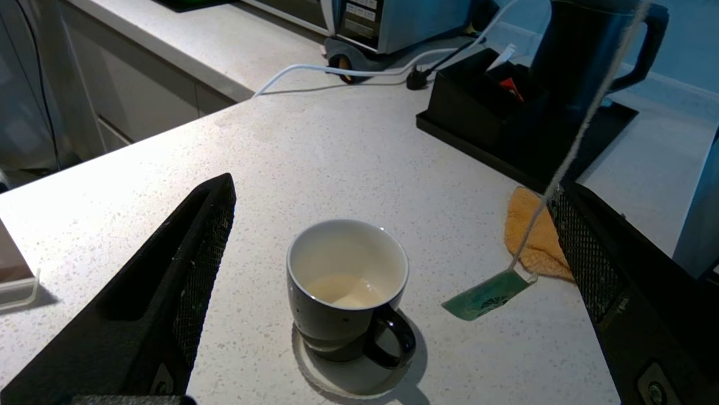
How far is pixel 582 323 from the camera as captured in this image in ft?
1.392

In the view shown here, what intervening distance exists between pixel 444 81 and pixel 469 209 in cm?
19.1

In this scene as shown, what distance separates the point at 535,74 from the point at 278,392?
64.9cm

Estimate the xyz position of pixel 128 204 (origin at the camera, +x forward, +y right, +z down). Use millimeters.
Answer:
(477, -259, 2)

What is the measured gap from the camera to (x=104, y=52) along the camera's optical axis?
1.107 metres

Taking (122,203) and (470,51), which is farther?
(470,51)

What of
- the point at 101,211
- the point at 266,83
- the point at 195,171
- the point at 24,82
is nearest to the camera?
the point at 101,211

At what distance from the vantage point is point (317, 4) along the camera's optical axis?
2.739 ft

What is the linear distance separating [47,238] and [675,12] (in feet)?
3.394

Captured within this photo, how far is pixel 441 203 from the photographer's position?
1.772ft

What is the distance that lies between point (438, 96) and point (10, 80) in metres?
1.546

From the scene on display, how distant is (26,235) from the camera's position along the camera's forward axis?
42.6cm

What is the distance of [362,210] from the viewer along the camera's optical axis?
1.683 feet

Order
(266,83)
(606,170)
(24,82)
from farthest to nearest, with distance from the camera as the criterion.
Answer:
(24,82) > (266,83) > (606,170)

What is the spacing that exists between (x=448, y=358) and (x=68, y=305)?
0.340 meters

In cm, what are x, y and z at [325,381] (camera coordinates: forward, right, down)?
(34.9, -2.8, 14.6)

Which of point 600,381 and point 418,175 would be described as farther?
point 418,175

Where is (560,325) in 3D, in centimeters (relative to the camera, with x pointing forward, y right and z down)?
(42.0, 19.7, 12.1)

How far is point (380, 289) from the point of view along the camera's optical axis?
13.43 inches

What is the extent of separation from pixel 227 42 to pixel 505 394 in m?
0.782

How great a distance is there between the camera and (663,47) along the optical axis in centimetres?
82.6

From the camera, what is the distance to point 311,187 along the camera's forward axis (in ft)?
1.753
